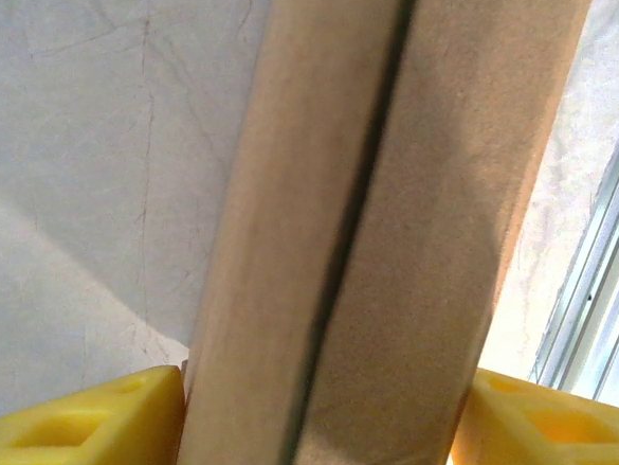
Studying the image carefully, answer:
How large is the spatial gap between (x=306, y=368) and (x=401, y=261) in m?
0.02

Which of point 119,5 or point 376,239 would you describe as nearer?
point 376,239

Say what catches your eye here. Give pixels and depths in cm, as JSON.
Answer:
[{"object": "box", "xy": [379, 240], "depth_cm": 6.5}]

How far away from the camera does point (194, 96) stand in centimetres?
21.5

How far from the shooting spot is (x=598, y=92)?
9.73 inches

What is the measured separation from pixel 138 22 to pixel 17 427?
200mm

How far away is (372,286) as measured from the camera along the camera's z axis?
66 millimetres

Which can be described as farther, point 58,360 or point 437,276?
point 58,360

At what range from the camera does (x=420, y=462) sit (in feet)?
0.23

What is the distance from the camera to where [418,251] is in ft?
0.22

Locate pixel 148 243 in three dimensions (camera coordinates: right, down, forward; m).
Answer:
(-0.086, 0.006, 0.221)

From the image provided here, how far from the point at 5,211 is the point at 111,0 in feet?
0.39

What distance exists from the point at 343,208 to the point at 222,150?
0.17 meters

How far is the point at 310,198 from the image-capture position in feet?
0.21

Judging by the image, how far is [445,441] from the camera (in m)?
0.07

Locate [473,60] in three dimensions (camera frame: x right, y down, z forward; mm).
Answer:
(25, -26, 63)

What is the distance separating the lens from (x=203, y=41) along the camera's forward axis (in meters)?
0.21
